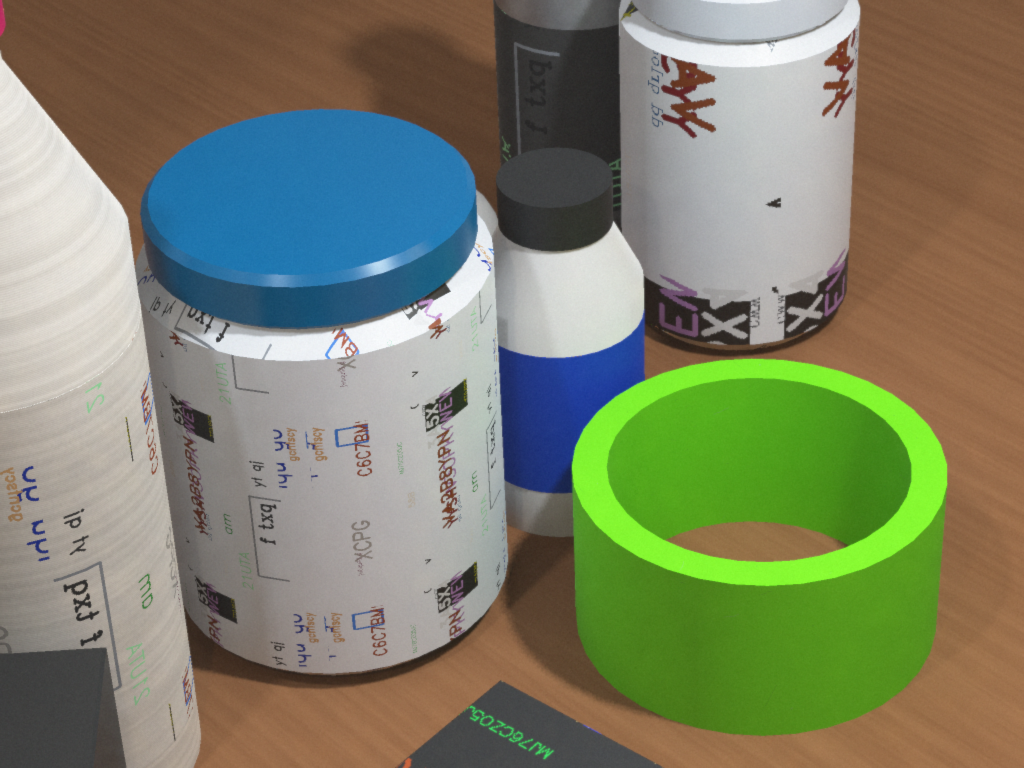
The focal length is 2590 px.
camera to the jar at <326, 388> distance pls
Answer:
about 60.2 centimeters
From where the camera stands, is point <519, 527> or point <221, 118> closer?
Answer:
point <519, 527>
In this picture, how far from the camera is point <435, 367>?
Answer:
about 61.3 centimeters
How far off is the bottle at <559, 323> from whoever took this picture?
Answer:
about 66.3 centimeters
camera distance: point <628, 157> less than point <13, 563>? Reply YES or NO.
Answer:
NO
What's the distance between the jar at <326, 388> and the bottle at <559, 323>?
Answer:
about 8.4 centimeters
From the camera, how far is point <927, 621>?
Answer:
about 64.9 centimeters
